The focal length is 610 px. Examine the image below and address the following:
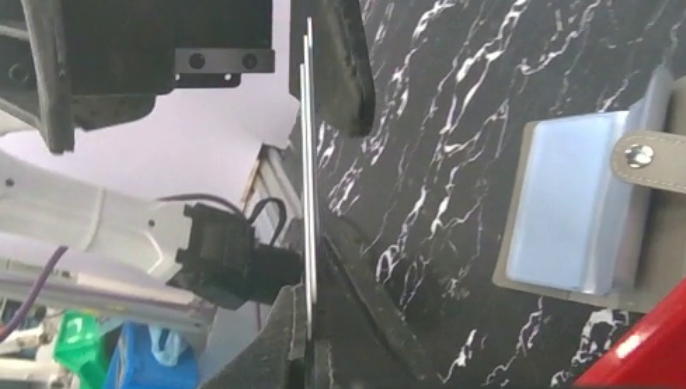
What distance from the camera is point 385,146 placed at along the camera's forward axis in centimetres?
57.1

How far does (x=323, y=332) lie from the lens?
0.107 meters

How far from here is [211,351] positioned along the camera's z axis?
0.906 m

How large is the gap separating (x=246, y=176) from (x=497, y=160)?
0.566m

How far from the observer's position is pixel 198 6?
21.9 centimetres

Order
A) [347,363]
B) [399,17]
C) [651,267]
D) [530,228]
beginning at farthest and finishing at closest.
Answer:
[399,17], [530,228], [651,267], [347,363]

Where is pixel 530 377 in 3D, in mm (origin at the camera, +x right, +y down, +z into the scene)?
(104, 102, 337)

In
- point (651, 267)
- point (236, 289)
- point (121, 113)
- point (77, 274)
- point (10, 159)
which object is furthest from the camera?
point (77, 274)

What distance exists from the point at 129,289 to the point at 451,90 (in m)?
0.634

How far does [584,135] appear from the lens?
1.098 feet

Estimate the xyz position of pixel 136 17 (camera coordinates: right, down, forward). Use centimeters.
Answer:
(-7.0, -6.0, 20.7)

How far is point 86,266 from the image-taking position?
0.872 m

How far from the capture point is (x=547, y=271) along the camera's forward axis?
0.335 metres

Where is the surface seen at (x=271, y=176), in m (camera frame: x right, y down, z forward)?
(-0.102, -0.025, 0.864)

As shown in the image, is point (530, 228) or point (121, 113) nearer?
point (121, 113)

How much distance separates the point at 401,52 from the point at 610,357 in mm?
434

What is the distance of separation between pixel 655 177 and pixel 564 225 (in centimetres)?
10.3

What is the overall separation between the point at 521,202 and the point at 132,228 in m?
0.336

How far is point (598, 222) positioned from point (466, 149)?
5.92 inches

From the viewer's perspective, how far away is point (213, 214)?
581 mm

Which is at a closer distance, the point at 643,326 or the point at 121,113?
the point at 643,326

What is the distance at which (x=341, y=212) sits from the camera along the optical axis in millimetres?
621

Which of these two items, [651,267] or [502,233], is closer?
[651,267]
